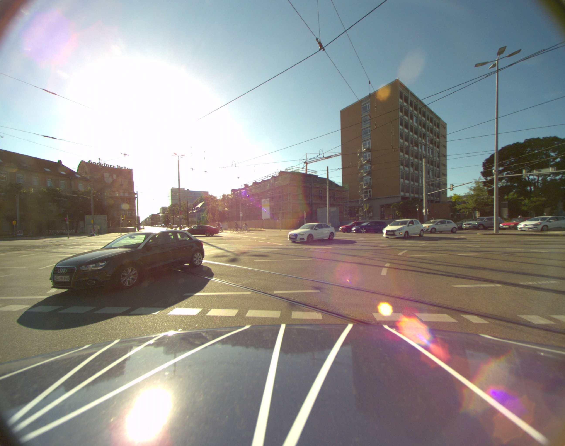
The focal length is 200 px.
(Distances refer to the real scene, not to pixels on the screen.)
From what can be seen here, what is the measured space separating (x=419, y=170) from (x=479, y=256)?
64.8 metres

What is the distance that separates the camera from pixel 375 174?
5741 centimetres

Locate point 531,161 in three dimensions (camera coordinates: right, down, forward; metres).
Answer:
(55.96, -14.44, 44.75)

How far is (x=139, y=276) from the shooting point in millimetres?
5160

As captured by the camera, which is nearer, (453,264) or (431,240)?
(453,264)

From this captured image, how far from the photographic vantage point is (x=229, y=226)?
60512mm

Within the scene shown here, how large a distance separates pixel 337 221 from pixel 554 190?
48956mm

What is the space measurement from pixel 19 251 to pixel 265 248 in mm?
18979

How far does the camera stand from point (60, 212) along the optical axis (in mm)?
52532

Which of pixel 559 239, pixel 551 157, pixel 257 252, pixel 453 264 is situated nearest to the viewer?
pixel 453 264

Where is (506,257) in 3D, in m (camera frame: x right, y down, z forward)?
(9.16, 1.34, 8.15)

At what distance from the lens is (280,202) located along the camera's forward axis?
46.1 metres

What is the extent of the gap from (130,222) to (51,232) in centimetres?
2905

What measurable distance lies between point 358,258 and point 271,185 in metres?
43.2

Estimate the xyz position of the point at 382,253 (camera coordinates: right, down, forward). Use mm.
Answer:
(4860, 1395, 9762)

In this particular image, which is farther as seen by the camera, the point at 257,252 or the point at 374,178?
the point at 374,178

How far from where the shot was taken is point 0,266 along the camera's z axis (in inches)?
354

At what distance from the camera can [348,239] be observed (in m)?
16.7

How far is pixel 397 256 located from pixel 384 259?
106 centimetres

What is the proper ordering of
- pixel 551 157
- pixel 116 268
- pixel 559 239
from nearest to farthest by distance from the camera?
pixel 116 268 → pixel 559 239 → pixel 551 157

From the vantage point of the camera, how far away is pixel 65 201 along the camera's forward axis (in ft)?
166

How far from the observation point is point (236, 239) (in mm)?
19184

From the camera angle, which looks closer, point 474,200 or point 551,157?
point 474,200
